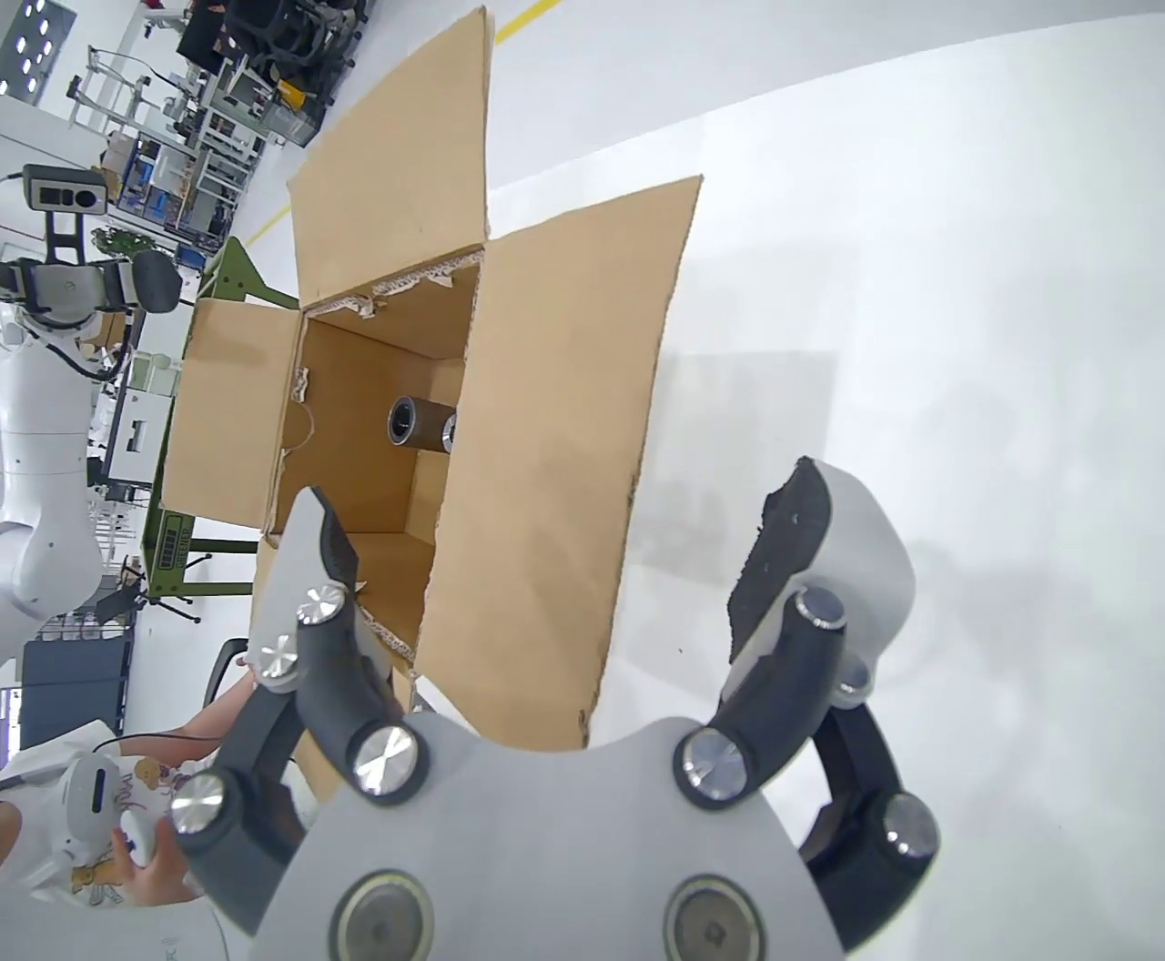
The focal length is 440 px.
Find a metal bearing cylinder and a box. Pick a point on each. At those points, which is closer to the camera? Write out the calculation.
Metal bearing cylinder: pixel (419, 421), depth ≈ 41.8 cm
Box: pixel (491, 549), depth ≈ 19.1 cm
Compare the depths: 19.1 < 41.8
Closer: box
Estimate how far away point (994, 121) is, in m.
0.202
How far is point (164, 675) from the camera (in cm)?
343.2
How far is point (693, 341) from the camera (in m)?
0.319
